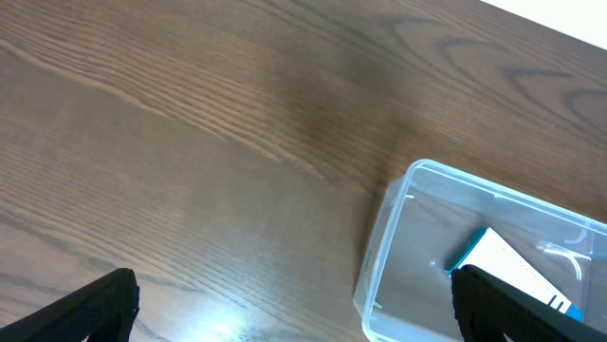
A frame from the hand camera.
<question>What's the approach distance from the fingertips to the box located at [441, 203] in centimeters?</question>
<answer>Close to 27.4 cm.</answer>
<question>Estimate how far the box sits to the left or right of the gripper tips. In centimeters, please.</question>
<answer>Just about 17.8 cm right.</answer>
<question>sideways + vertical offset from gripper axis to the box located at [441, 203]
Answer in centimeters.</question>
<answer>Shift 17.8 cm right and 14.4 cm down.</answer>
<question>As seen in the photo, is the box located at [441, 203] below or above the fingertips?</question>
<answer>In the photo, the box located at [441, 203] is above the fingertips.</answer>
